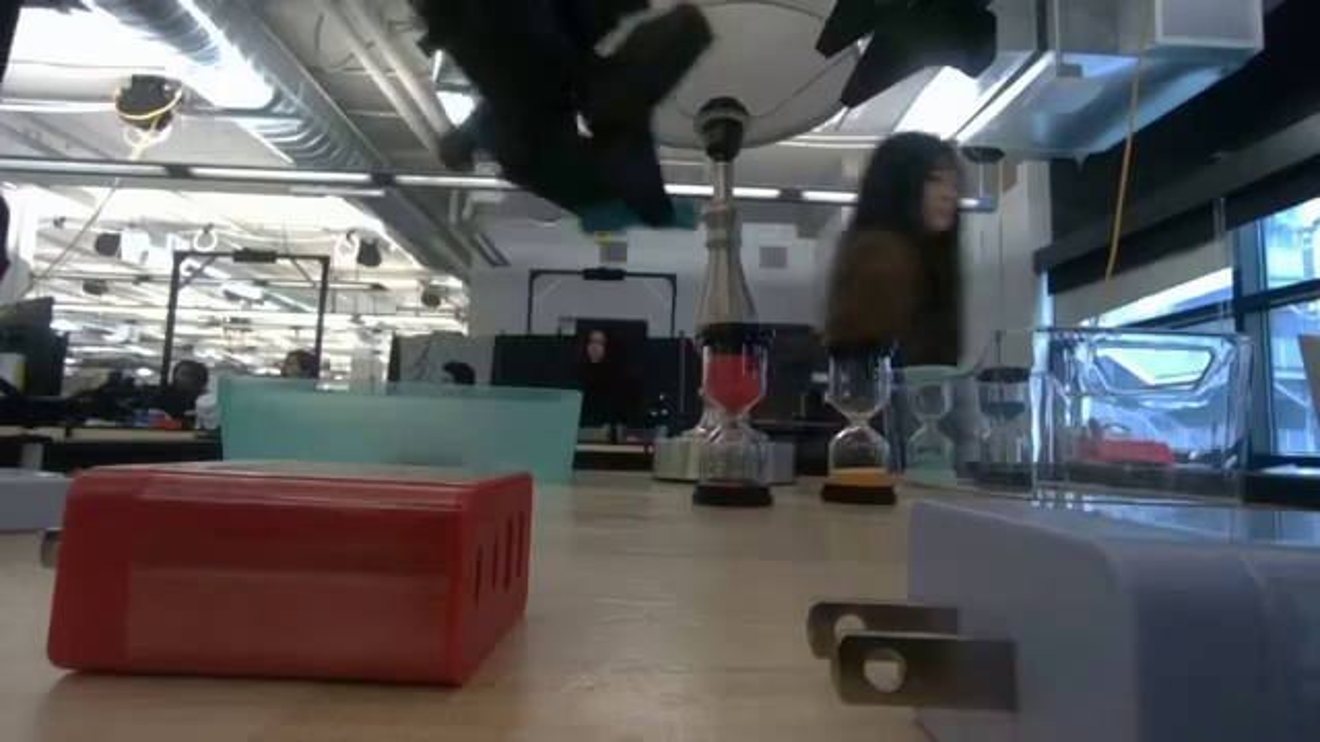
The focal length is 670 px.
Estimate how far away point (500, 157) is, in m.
0.38
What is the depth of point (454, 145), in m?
0.38
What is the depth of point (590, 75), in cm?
28.2
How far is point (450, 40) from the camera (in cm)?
30.5
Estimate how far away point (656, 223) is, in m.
0.38
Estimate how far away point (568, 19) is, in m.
0.33
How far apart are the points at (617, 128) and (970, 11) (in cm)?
28.2
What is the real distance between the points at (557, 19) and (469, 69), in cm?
4.8
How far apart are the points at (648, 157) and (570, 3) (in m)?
0.08
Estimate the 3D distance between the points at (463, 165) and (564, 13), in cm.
10.5
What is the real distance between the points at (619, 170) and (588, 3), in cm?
7.9
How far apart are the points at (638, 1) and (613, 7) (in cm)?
1.9
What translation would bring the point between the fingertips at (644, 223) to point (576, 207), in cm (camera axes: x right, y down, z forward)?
-3.9, -0.7, -1.0
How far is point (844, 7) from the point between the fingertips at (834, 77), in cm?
4.7
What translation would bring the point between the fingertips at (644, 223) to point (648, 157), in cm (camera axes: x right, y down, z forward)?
0.3, -2.6, -4.0
